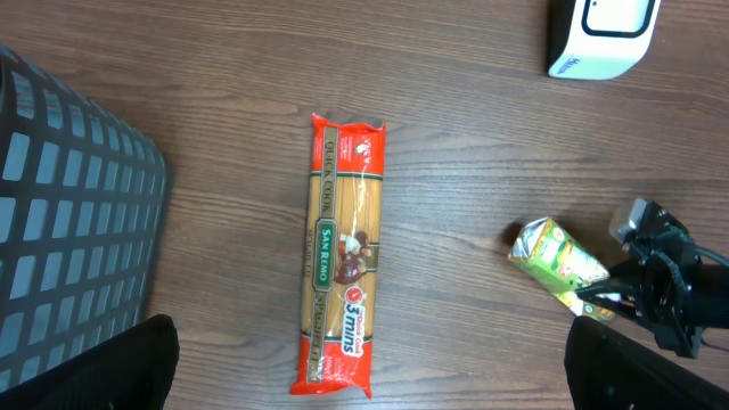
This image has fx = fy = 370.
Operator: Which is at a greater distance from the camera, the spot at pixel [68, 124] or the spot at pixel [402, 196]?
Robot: The spot at pixel [402, 196].
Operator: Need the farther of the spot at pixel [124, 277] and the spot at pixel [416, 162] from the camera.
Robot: The spot at pixel [416, 162].
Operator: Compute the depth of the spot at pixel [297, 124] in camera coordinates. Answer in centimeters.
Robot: 45.0 centimetres.
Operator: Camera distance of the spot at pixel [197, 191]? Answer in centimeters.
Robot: 44.5 centimetres.
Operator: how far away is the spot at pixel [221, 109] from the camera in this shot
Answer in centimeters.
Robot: 45.0 centimetres.
